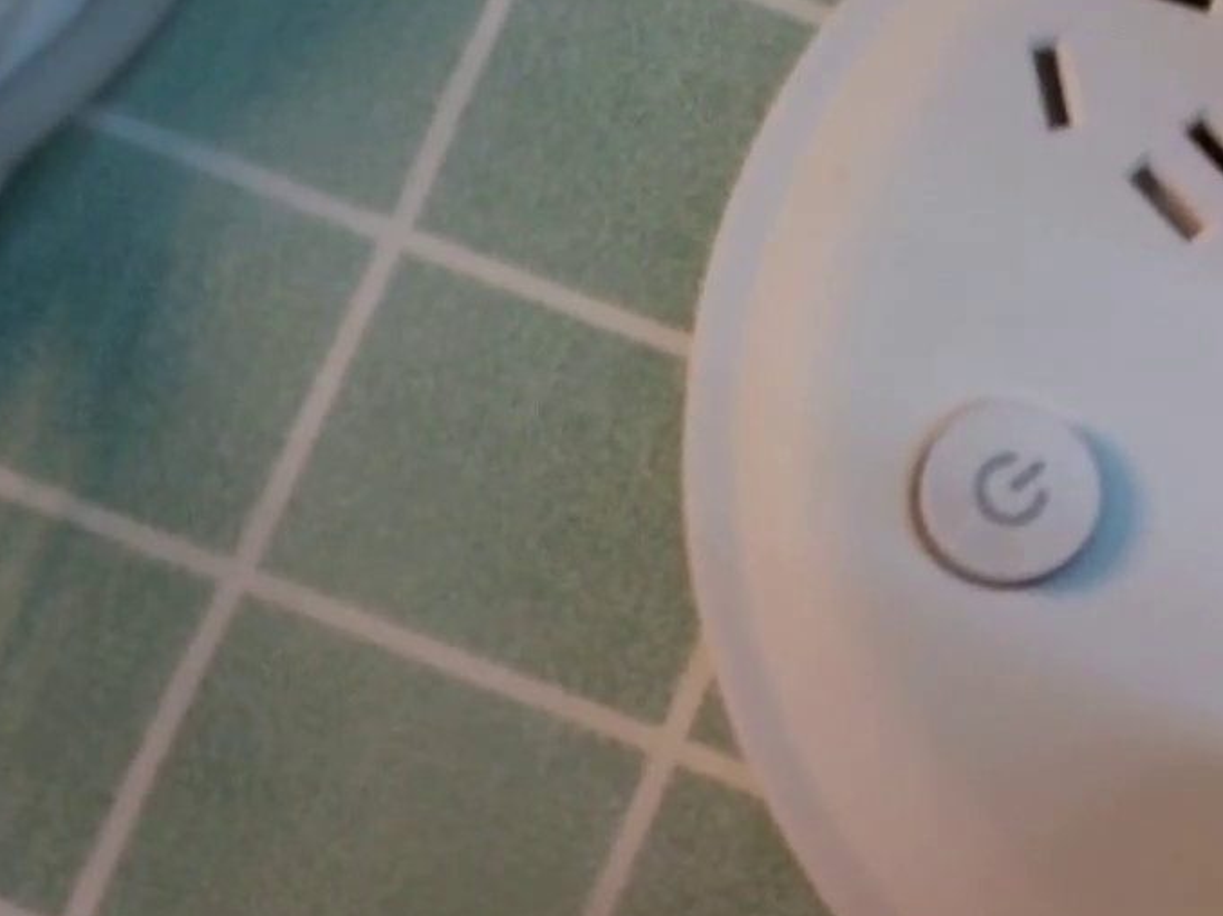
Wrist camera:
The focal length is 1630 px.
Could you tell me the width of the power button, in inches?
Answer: 0.6 in.
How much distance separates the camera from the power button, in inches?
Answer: 5.2 in.
